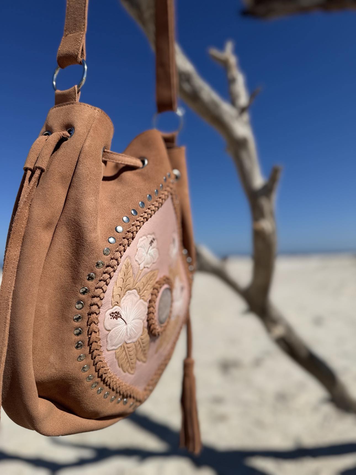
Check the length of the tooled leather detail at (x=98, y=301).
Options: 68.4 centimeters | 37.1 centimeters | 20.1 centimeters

20.1 centimeters

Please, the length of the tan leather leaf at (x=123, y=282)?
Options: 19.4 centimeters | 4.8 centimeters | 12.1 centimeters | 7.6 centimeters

4.8 centimeters

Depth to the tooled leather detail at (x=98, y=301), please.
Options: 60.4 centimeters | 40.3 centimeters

40.3 centimeters

